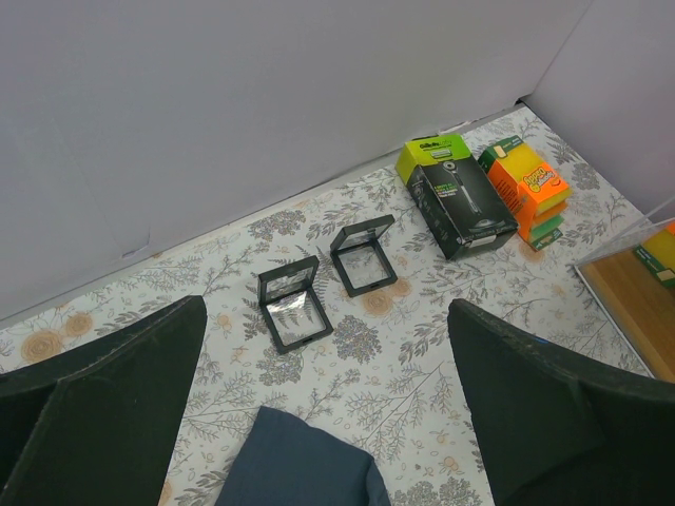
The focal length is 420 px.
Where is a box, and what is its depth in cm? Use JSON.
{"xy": [469, 221], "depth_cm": 48.4}
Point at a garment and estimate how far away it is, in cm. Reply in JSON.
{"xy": [289, 464], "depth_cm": 38.7}
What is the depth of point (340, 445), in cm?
39.7
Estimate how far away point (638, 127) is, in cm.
58.7
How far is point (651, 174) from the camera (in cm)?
60.0
